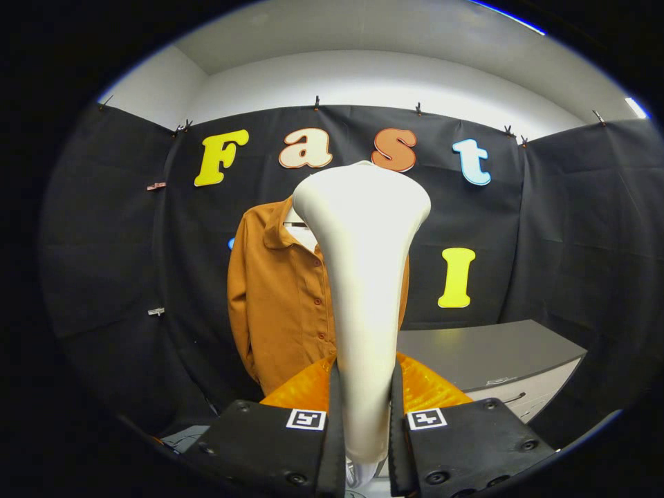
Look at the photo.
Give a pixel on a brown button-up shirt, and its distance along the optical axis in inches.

<281, 303>, 20.7 inches

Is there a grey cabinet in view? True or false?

true

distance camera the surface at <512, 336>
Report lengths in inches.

17.8 inches

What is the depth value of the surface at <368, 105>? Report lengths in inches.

37.3 inches

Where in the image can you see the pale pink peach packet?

This image doesn't seem to have a pale pink peach packet in it.

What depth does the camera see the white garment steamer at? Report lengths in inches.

4.4 inches

